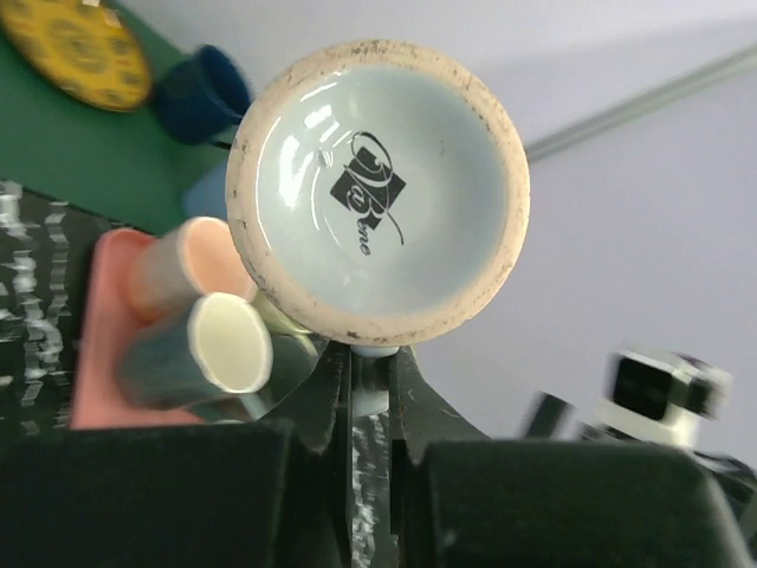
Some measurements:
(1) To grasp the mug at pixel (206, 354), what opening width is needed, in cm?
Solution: Around 7.1 centimeters, I'd say.
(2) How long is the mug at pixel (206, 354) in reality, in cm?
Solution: I'd guess 12.2 centimeters.
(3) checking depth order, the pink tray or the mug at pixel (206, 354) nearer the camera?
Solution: The mug.
